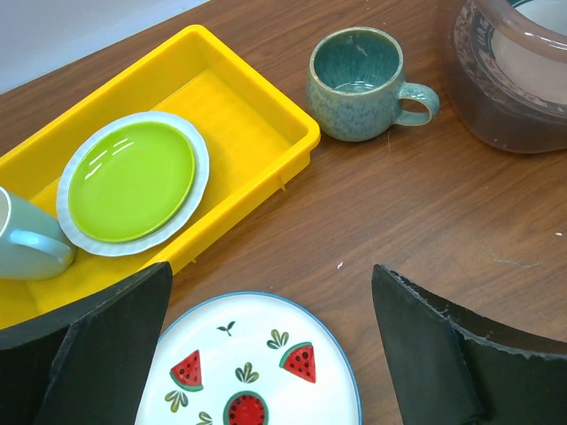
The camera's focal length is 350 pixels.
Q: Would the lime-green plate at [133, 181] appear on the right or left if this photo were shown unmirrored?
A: left
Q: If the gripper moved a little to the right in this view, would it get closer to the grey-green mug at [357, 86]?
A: yes
